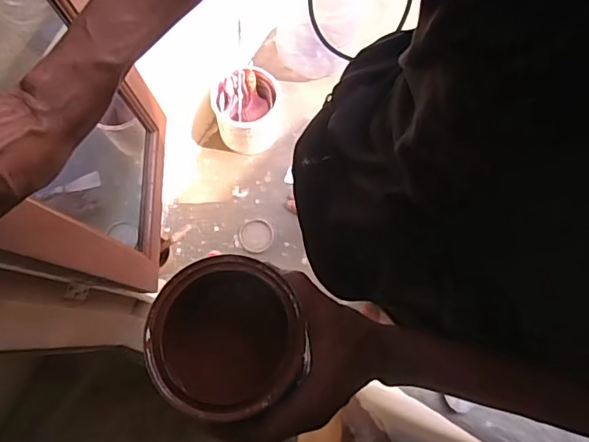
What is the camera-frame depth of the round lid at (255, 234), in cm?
141.9
